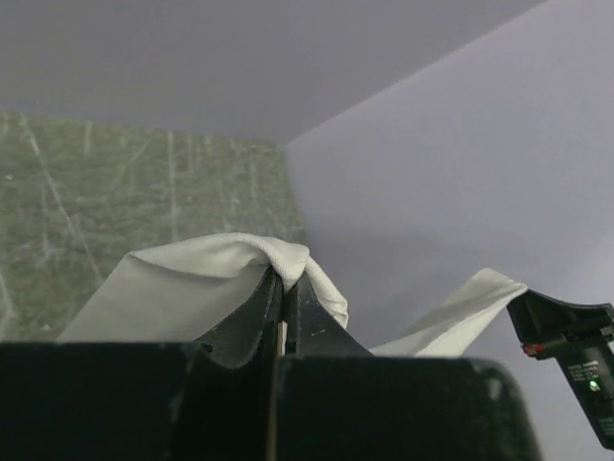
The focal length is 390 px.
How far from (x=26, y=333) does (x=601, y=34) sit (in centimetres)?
96.1

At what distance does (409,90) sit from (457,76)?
10.0 centimetres

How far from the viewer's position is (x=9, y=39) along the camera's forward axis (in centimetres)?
40.8

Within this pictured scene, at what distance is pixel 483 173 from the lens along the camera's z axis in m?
0.77

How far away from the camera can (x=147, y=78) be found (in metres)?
0.55

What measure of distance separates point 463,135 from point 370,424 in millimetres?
844

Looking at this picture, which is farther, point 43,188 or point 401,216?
point 401,216

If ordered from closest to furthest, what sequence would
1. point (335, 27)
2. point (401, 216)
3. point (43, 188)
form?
1. point (43, 188)
2. point (335, 27)
3. point (401, 216)

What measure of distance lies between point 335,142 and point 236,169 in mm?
257

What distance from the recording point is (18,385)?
0.104 ft

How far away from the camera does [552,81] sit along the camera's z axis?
2.283 feet

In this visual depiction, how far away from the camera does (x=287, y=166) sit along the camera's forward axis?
3.379 feet

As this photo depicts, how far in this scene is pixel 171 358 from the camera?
0.03 m

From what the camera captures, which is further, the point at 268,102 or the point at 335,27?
the point at 268,102

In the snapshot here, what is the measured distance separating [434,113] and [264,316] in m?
0.81

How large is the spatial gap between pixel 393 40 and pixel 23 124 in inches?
22.71

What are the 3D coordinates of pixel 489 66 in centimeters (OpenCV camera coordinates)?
(35.0, -31.4, 74.7)

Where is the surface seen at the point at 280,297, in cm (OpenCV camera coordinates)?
(-0.8, 2.0, 11.4)

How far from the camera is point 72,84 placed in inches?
20.13

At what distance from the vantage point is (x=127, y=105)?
1.986ft

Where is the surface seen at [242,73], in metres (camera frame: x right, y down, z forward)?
(-0.102, -0.247, 0.617)

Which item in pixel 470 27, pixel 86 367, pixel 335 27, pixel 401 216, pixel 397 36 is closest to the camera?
pixel 86 367
